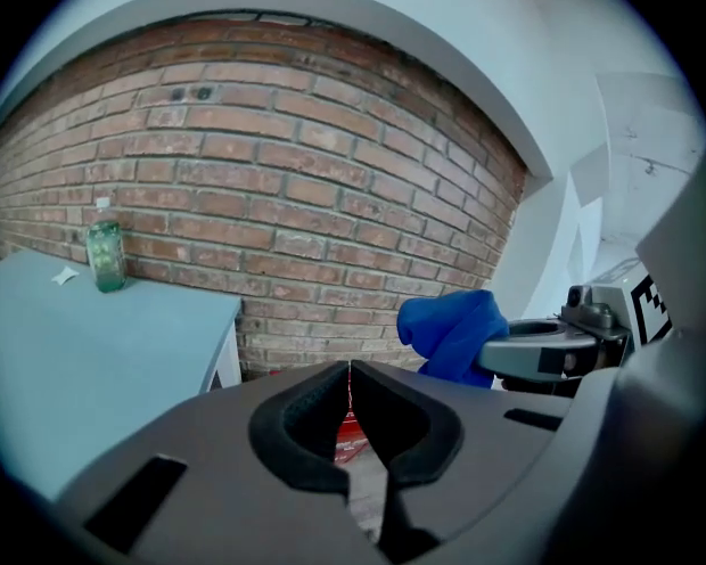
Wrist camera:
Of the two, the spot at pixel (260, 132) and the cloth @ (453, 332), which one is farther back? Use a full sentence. Of the spot at pixel (260, 132) and the cloth @ (453, 332), the camera is farther from the spot at pixel (260, 132).
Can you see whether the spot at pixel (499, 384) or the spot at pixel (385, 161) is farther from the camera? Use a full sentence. Seen from the camera, of the spot at pixel (499, 384) and the spot at pixel (385, 161) the further one is the spot at pixel (499, 384).
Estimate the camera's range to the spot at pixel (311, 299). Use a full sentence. The camera depth at the spot at pixel (311, 299) is 44.2 cm.
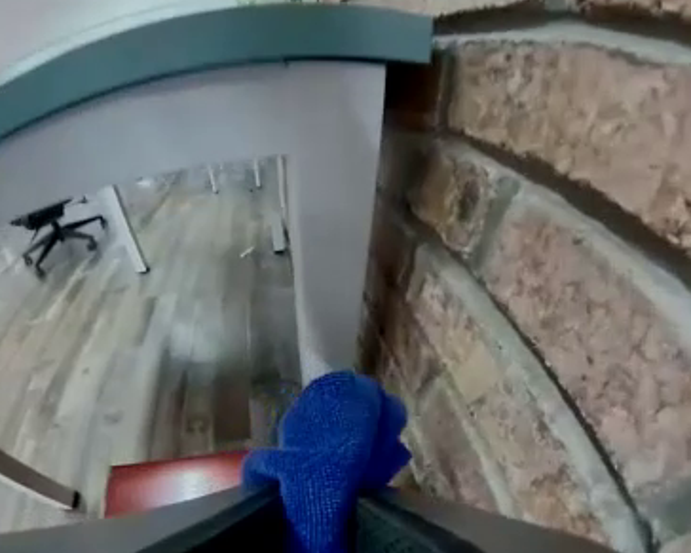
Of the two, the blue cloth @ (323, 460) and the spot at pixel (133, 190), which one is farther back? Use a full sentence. Of the blue cloth @ (323, 460) and the spot at pixel (133, 190), the camera is farther from the spot at pixel (133, 190).
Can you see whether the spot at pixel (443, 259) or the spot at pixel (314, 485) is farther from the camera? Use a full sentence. Seen from the camera, of the spot at pixel (443, 259) and the spot at pixel (314, 485) the further one is the spot at pixel (443, 259).
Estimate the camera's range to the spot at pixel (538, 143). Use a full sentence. The camera depth at the spot at pixel (538, 143) is 9.8 cm.
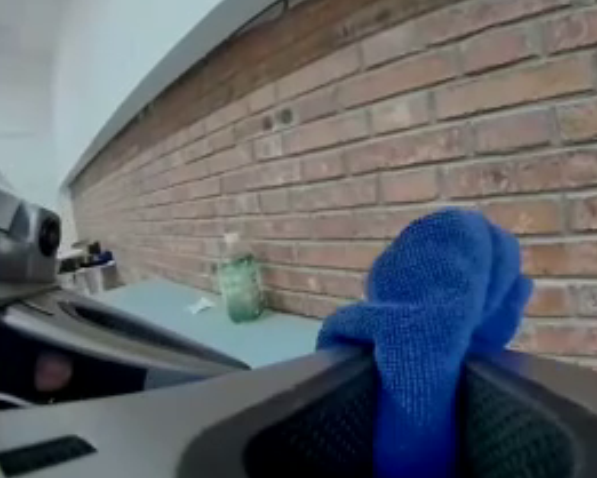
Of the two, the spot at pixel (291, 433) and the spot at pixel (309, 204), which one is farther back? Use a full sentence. Of the spot at pixel (291, 433) and the spot at pixel (309, 204), the camera is farther from the spot at pixel (309, 204).
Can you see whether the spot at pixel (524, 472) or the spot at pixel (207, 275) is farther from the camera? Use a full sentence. Seen from the camera, of the spot at pixel (524, 472) and the spot at pixel (207, 275) the further one is the spot at pixel (207, 275).
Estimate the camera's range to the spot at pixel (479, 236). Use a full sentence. The camera depth at the spot at pixel (479, 236) is 9.6 cm.
